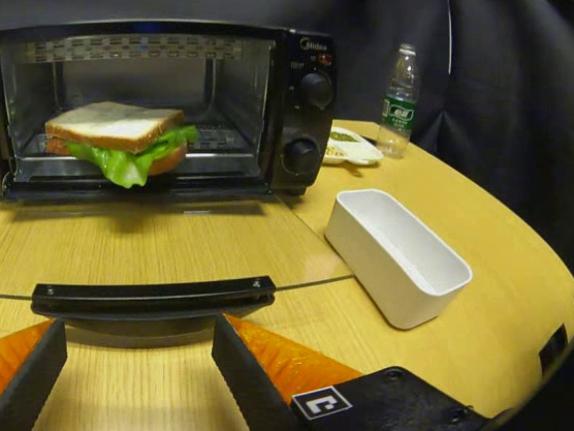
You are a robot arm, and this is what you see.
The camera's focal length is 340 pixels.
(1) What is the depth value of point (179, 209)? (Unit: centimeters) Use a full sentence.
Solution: The estimated depth of point (179, 209) from the camera is 29.7 centimeters.
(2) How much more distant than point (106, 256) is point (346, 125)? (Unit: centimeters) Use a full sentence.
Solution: From the viewpoint, point (346, 125) is farther than point (106, 256) by approximately 44.3 centimeters.
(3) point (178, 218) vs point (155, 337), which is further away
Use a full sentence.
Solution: In terms of distance to the camera, between point (178, 218) and point (155, 337) the larger belongs to point (178, 218).
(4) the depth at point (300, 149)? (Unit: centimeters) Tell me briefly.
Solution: The distance between the lens and point (300, 149) is 30.1 centimeters.
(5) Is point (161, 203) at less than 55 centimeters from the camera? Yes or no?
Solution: yes
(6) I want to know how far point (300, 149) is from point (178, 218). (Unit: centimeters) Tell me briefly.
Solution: Straight-line distance, point (300, 149) to point (178, 218): 13.4 centimeters.
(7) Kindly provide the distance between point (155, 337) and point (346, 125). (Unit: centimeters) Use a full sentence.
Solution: The direct distance between point (155, 337) and point (346, 125) works out to 60.3 centimeters.
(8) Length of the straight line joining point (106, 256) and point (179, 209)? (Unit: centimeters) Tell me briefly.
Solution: From point (106, 256) to point (179, 209) it is 9.4 centimeters.
